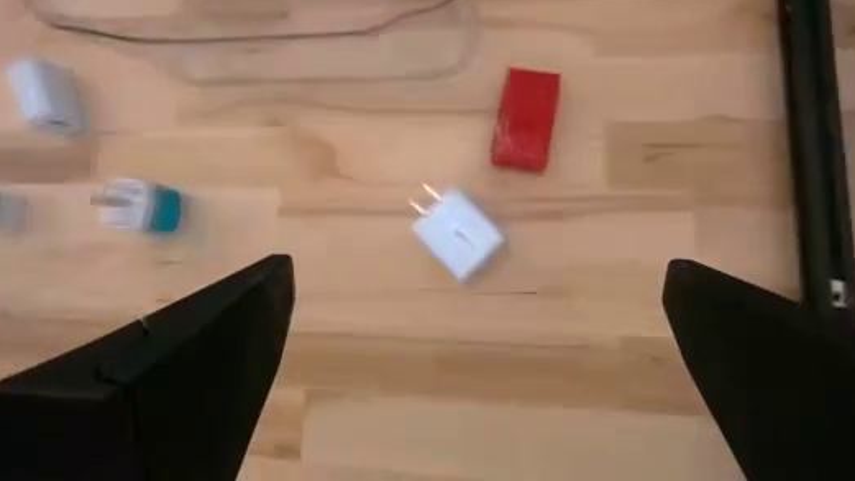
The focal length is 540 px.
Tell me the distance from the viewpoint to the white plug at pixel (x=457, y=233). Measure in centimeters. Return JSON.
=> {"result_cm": 32.6}
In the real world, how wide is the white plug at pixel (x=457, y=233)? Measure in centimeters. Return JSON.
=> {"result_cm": 5.0}
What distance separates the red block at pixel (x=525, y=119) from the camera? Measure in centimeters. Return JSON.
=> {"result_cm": 34.1}
